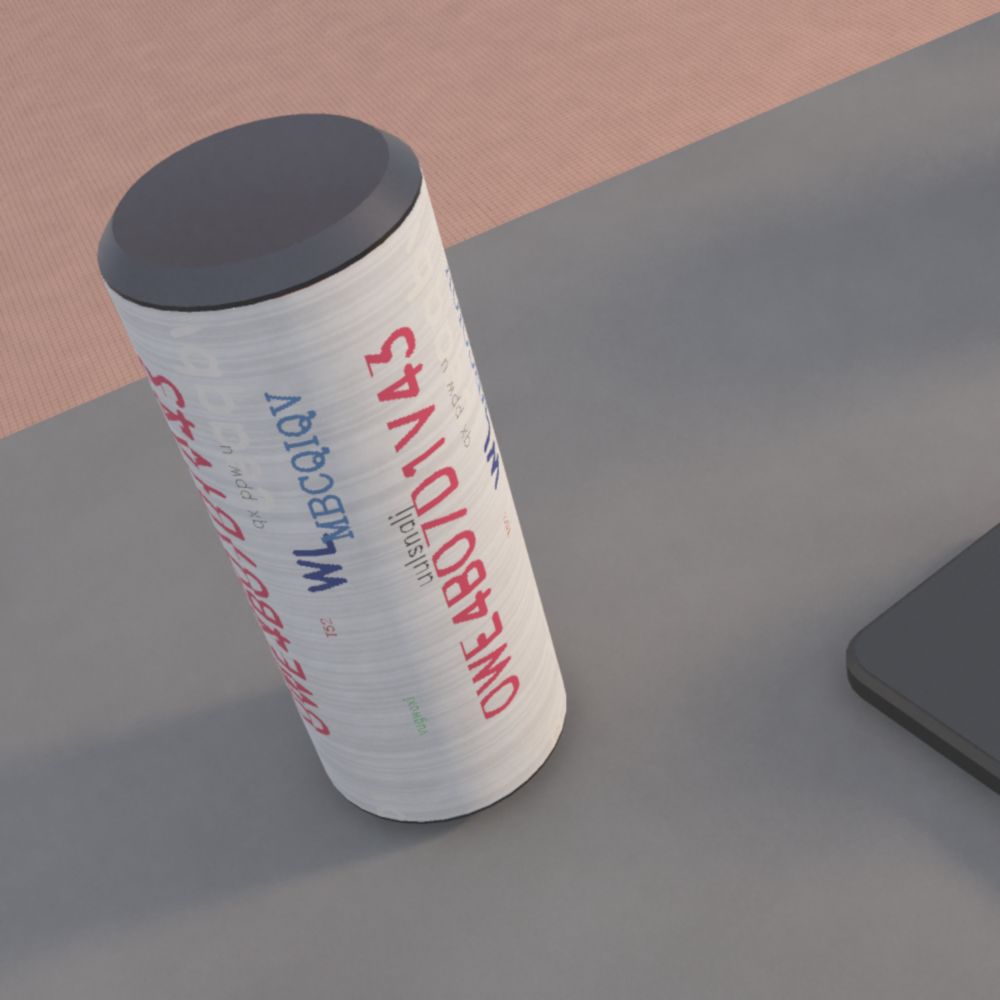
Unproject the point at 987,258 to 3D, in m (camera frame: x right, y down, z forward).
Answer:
(0.131, -0.065, 0.410)

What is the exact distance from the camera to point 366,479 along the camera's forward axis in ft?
0.807

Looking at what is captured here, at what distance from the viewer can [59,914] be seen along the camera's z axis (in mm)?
311

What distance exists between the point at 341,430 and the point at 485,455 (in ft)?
0.115

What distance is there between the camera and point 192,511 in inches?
15.79

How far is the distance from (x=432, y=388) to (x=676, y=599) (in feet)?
0.374

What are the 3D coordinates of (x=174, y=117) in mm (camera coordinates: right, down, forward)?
(-598, -702, 2806)

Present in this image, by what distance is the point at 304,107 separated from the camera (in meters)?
2.721

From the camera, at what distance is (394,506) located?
25.1cm

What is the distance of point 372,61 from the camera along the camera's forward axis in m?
2.805

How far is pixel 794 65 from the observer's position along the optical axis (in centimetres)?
245.4

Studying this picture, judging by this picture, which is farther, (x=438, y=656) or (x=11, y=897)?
(x=11, y=897)

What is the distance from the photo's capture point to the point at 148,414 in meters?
0.439

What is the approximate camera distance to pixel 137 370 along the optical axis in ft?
7.187

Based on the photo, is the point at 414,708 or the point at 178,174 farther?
the point at 414,708

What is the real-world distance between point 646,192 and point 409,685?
0.242m

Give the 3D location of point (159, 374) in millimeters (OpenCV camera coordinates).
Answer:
(-53, -20, 240)

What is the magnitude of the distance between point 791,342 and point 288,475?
196mm

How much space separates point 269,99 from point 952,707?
2.649 m

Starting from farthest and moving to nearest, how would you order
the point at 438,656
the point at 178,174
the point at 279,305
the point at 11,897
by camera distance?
the point at 11,897 > the point at 438,656 > the point at 178,174 > the point at 279,305

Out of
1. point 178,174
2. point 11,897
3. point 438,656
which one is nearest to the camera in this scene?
point 178,174

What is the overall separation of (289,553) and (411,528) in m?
0.021

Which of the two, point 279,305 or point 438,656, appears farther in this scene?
point 438,656
